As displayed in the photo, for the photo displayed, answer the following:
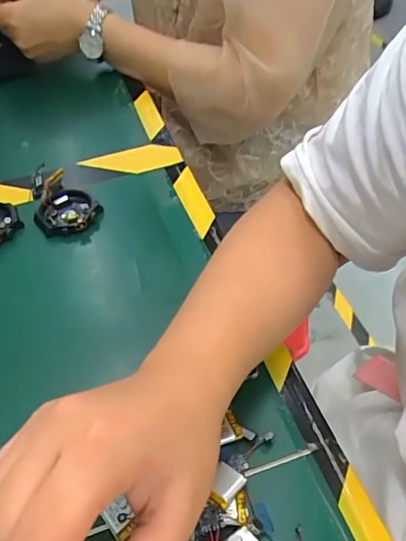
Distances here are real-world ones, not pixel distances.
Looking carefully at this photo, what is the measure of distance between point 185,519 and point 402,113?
22.0 cm

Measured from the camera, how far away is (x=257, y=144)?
2.259ft

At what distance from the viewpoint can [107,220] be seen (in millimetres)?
431

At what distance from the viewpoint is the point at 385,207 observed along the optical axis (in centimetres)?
28.2

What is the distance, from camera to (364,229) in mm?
306

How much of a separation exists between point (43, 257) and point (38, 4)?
29.1cm

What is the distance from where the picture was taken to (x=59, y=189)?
0.449 meters

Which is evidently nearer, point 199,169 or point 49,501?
point 49,501

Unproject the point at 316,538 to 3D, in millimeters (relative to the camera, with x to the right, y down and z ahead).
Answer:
(62, 146, 258)

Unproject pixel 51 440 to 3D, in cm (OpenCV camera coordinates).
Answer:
(-5.7, 6.4, 17.9)

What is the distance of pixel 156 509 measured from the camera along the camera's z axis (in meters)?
0.188

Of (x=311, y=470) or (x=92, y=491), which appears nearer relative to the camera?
(x=92, y=491)

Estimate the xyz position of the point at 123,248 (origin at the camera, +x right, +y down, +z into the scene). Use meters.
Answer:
(-0.067, -0.019, 0.414)

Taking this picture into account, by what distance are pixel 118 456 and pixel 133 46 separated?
1.573 ft

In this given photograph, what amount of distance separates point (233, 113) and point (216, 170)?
139 mm

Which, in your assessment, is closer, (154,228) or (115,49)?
(154,228)

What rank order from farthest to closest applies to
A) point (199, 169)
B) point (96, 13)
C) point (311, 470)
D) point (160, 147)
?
point (199, 169)
point (96, 13)
point (160, 147)
point (311, 470)

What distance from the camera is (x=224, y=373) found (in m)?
0.248

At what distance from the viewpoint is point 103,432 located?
0.176 meters

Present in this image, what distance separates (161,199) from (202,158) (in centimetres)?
29.2

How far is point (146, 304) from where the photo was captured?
0.403m

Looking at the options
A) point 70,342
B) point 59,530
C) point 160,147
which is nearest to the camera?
point 59,530

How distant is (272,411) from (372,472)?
0.465 ft
